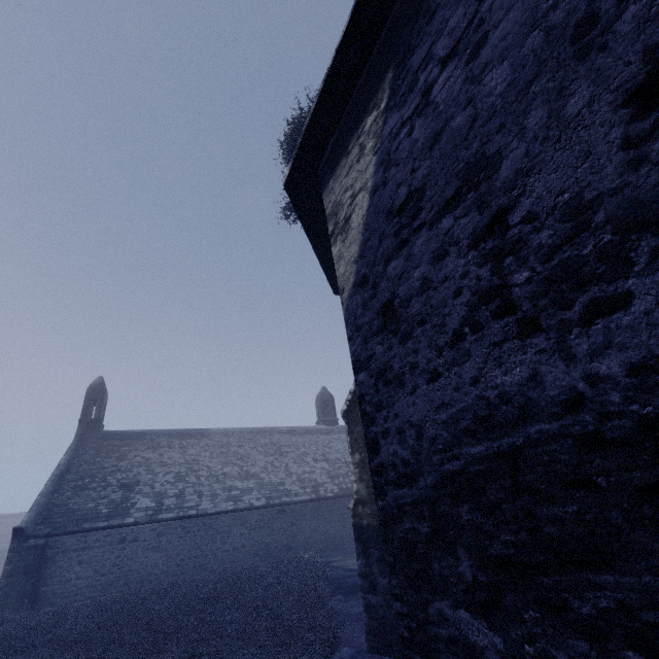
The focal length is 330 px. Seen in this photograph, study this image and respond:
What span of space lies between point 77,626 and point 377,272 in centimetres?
1227

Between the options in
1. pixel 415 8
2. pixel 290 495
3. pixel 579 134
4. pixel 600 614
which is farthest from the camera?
pixel 290 495

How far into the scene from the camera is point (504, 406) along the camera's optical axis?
2.16 metres

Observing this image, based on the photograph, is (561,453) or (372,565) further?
(372,565)

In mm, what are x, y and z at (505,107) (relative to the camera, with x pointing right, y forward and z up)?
(1276, 2395, 1613)

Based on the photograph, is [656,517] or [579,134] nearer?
[656,517]

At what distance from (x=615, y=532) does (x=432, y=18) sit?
14.5 feet

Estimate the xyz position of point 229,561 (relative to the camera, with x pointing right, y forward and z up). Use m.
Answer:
(-5.48, 18.00, -12.68)

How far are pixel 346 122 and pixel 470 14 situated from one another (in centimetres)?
227

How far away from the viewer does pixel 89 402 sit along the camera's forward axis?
23.6 meters

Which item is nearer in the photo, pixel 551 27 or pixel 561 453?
pixel 561 453

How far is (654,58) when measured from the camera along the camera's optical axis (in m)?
1.64

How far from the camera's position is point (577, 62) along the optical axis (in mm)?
1972

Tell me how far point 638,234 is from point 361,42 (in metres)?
4.08

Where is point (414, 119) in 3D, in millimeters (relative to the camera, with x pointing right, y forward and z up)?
(866, 3359, 2136)

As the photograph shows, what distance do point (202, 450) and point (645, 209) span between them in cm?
2642

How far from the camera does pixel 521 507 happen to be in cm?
199

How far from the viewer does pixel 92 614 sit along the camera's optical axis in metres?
9.80

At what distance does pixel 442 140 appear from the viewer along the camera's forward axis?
9.70ft

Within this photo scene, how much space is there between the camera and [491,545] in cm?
213

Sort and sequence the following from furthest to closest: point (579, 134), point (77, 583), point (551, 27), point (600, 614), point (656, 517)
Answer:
point (77, 583)
point (551, 27)
point (579, 134)
point (600, 614)
point (656, 517)

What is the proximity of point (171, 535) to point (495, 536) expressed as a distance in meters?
20.5

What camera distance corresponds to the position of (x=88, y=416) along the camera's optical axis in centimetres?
2319
